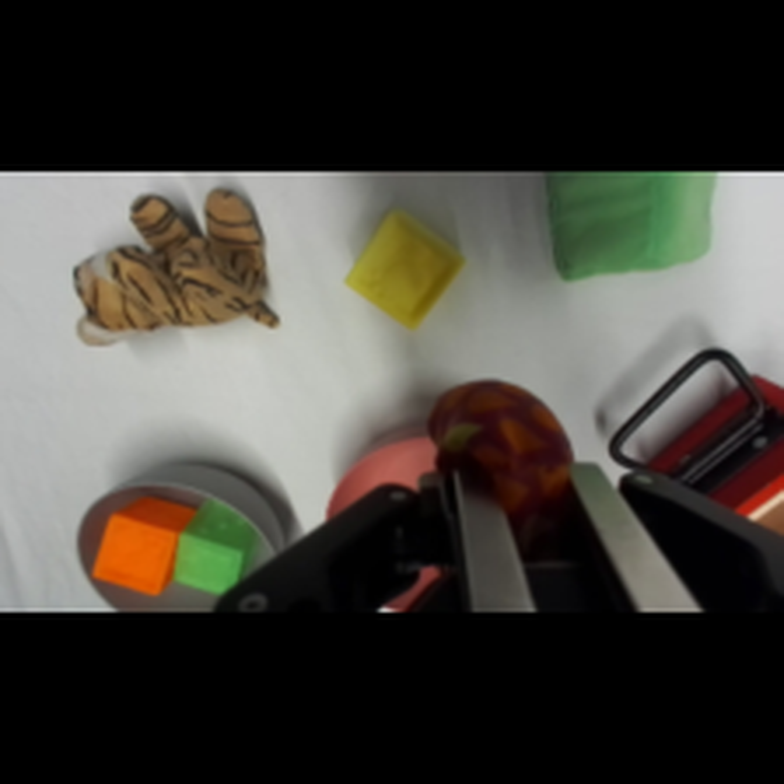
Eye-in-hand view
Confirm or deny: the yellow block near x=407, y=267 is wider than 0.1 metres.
No
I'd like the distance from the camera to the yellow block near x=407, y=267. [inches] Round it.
The range from the camera to the yellow block near x=407, y=267 is 10 inches.
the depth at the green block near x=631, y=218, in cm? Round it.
The green block near x=631, y=218 lies at roughly 25 centimetres from the camera.
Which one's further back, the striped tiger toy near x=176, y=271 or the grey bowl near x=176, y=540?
Between the striped tiger toy near x=176, y=271 and the grey bowl near x=176, y=540, the object deeper in the scene is the grey bowl.
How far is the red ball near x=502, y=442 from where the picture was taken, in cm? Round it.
The red ball near x=502, y=442 sits 11 centimetres from the camera.
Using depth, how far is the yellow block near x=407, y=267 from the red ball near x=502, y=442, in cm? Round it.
The distance from the yellow block near x=407, y=267 to the red ball near x=502, y=442 is 18 centimetres.
